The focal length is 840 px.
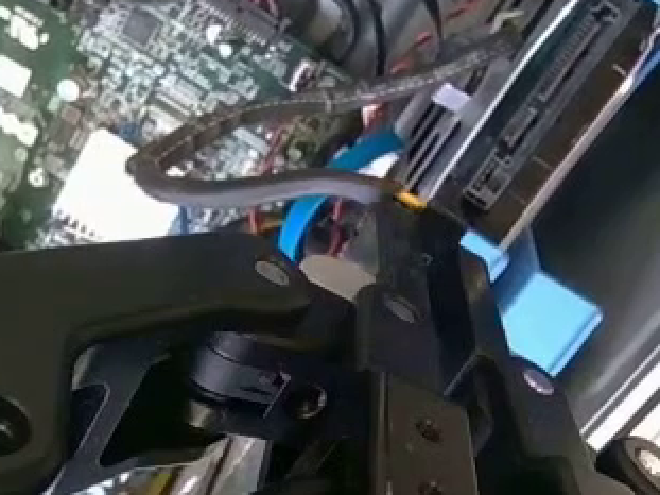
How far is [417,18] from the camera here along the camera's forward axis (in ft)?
1.076

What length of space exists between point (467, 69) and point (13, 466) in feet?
0.561

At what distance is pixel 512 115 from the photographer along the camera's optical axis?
0.202 m

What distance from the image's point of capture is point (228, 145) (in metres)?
0.348

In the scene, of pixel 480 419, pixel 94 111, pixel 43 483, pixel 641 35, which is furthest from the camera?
pixel 94 111

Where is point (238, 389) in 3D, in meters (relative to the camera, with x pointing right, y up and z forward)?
(-0.012, -0.019, 0.114)

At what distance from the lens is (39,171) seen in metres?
0.362

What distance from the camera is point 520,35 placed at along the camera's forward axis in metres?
0.214

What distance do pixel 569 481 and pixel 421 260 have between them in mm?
59

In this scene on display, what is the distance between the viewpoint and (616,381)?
22.0 centimetres

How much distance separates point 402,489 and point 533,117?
0.135m

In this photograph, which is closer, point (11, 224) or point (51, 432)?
point (51, 432)

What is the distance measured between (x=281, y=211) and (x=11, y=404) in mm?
232

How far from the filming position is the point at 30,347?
83 millimetres

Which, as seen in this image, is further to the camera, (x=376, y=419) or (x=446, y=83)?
(x=446, y=83)

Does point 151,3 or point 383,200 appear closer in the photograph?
point 383,200

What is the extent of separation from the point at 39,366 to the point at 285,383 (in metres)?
0.039

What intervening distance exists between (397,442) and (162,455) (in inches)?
1.62

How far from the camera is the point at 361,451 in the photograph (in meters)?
0.090

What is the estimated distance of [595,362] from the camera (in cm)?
23.6

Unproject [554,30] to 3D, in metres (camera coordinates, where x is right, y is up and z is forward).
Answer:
(0.052, 0.050, 0.194)

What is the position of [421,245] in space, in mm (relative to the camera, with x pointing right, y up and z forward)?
(17, 0, 155)

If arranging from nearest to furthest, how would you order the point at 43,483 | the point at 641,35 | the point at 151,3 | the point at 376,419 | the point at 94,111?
the point at 43,483
the point at 376,419
the point at 641,35
the point at 151,3
the point at 94,111
